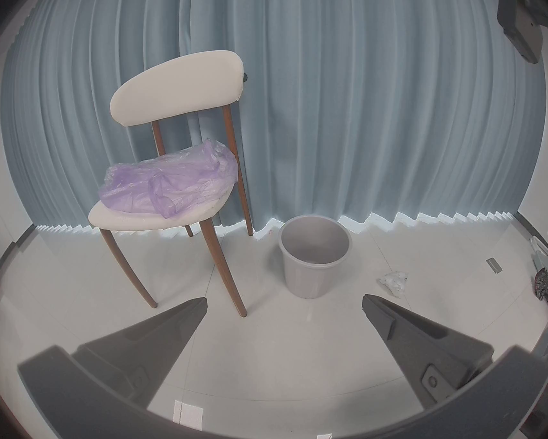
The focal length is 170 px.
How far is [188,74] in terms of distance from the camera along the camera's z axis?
1.267ft

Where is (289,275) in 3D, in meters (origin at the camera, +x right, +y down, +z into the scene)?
(0.050, 0.184, 0.527)

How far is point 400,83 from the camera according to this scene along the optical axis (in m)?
0.473

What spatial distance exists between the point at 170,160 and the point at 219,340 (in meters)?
0.600

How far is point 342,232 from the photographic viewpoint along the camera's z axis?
52.8cm

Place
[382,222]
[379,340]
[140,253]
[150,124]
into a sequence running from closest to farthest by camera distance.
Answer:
1. [379,340]
2. [150,124]
3. [140,253]
4. [382,222]

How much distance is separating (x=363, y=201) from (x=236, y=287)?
0.727 m

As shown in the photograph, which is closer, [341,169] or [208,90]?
[208,90]

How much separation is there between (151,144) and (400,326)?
0.957 metres

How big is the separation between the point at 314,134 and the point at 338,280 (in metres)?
0.636

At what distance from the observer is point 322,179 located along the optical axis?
0.786 metres

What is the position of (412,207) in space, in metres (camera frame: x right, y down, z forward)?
(0.861, -0.074, 0.839)

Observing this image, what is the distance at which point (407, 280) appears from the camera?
0.581 m

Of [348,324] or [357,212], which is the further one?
[357,212]

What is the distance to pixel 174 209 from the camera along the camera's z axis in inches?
10.39

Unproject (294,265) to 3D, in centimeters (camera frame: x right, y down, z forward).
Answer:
(5.6, 12.9, 45.5)

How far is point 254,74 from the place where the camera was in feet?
1.632

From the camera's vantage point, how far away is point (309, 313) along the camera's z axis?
53.2cm

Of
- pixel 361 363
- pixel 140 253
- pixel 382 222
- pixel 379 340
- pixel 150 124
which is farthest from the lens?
pixel 382 222

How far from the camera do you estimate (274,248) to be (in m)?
0.799

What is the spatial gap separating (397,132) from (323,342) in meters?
0.939

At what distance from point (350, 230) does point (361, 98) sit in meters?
0.666

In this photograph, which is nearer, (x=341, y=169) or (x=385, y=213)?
(x=341, y=169)
